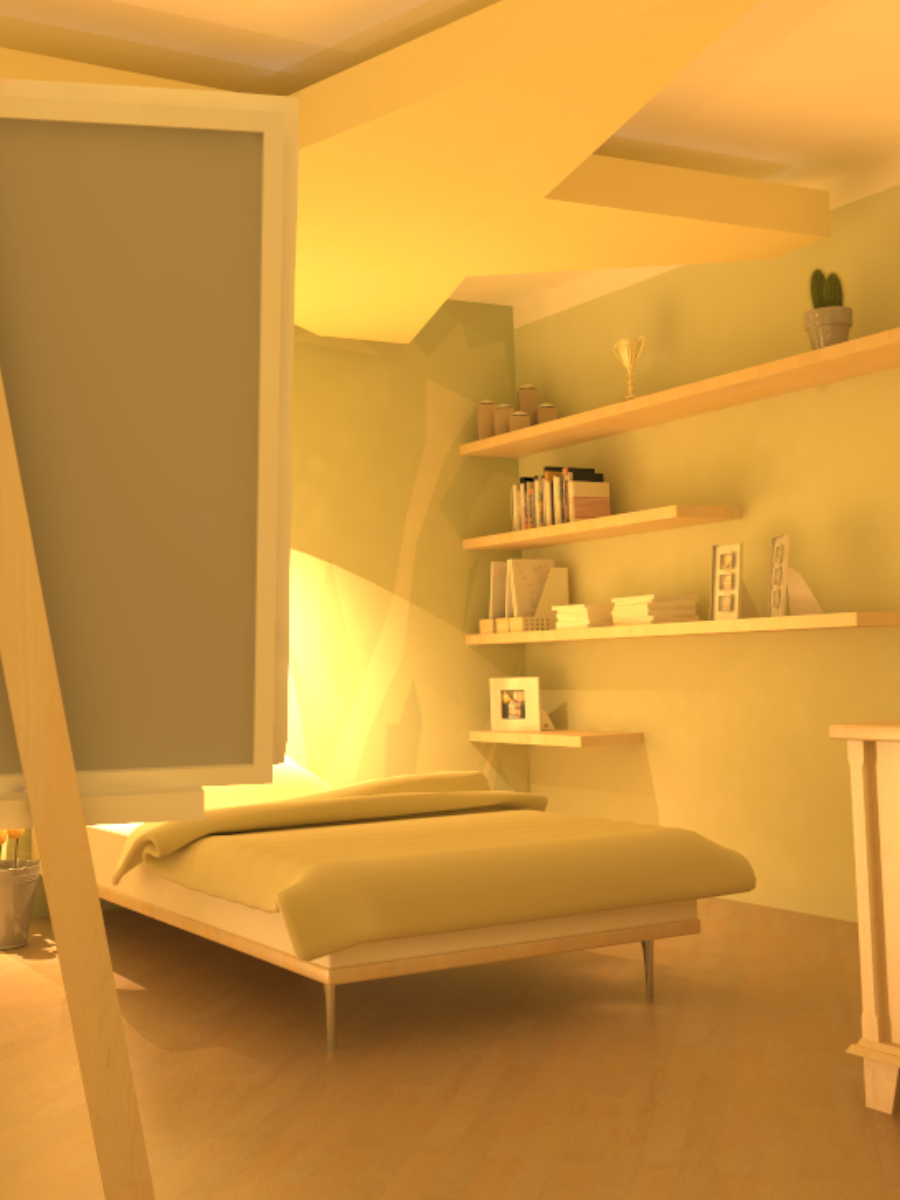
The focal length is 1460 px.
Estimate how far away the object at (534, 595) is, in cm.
591.7
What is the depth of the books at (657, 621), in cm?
529.6
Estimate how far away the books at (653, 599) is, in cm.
530.3
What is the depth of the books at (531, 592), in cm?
593.7
